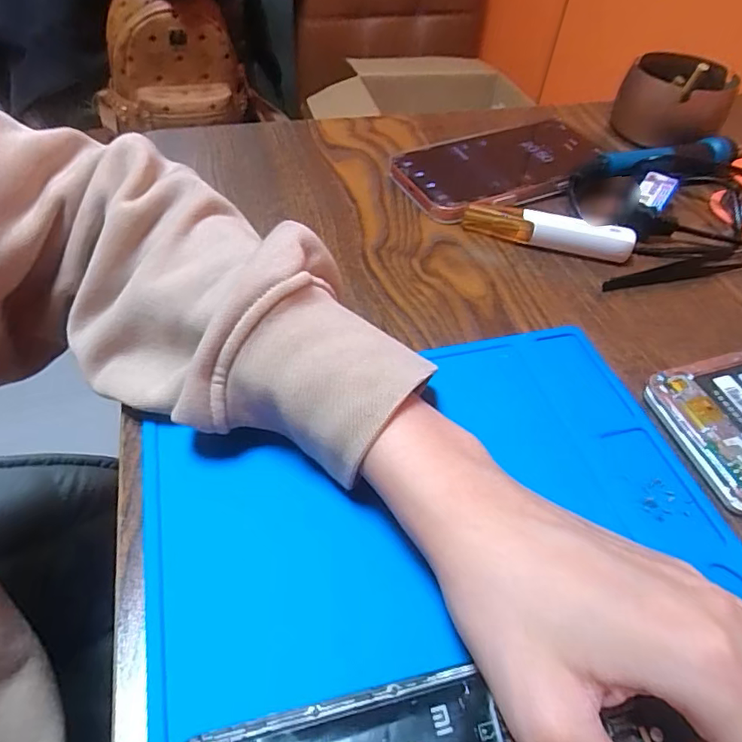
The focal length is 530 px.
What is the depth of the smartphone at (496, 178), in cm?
39.2
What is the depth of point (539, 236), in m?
0.335
